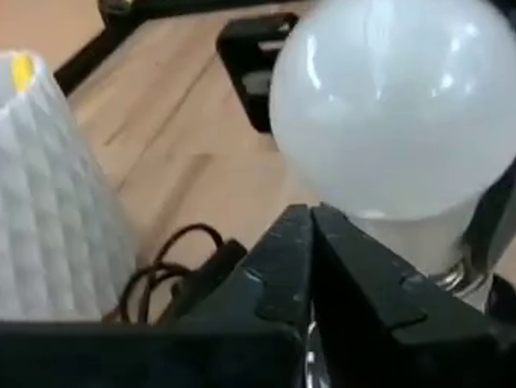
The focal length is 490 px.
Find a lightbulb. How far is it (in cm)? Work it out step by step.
Location: (403, 87)
Edges: (295, 29), (504, 168)
Size in the image = sqrt((504 - 295)^2 + (168 - 29)^2) = 251 px
Real size ≈ 5.6 cm
Depth = focal length * real size / size in the image = 490 * 5.6 / 251 = 10.9 cm
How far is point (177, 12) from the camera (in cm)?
62.5
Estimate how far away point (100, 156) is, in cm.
38.7
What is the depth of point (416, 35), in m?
0.101
